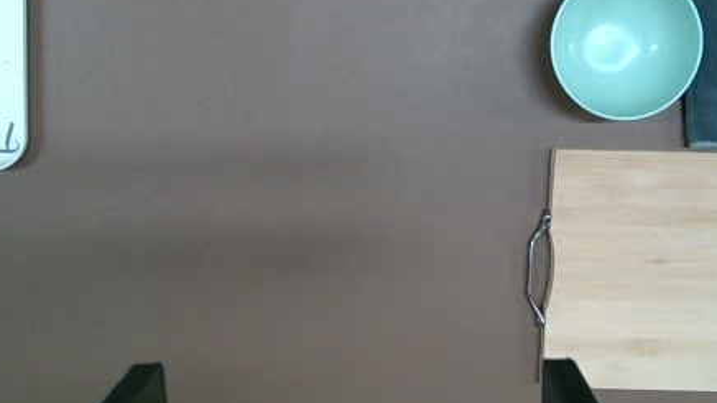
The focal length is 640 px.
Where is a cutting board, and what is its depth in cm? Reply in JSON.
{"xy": [670, 283], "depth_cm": 61.4}
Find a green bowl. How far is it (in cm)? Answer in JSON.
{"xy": [627, 30], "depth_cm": 58.6}
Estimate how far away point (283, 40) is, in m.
0.600
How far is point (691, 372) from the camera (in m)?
0.622
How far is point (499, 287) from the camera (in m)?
0.624
